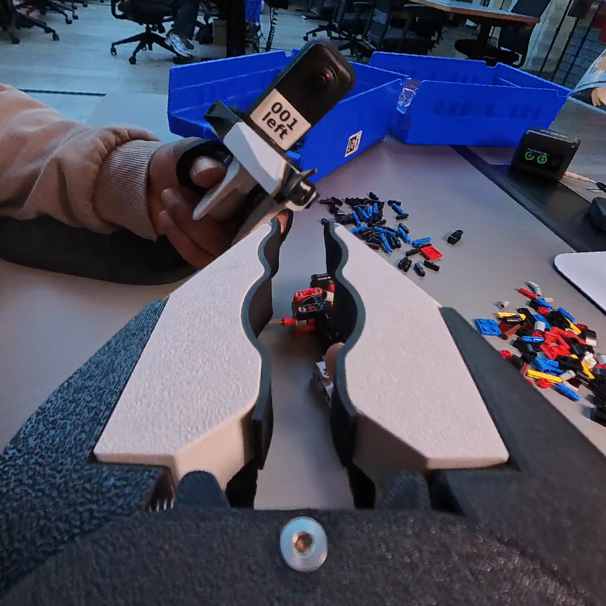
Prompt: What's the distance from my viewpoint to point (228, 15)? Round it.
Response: 278 cm

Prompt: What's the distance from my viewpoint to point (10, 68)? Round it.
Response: 289 cm

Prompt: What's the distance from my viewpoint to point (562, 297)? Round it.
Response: 38 cm

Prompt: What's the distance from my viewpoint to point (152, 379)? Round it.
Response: 8 cm

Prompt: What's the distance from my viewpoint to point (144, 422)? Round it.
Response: 7 cm

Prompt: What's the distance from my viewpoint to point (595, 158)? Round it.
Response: 283 cm

